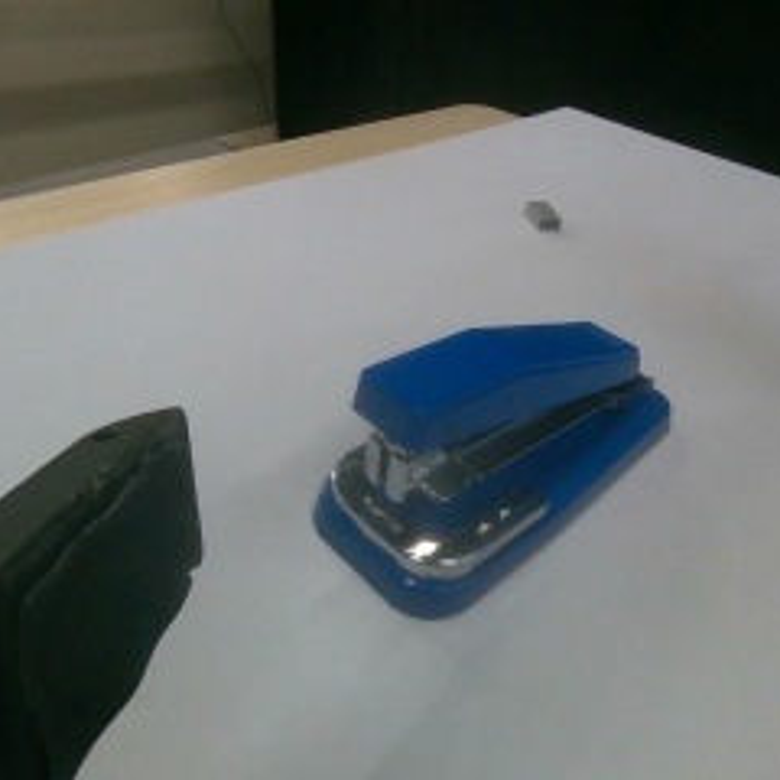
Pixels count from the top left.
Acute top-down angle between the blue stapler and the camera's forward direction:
48°
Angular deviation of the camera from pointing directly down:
53°
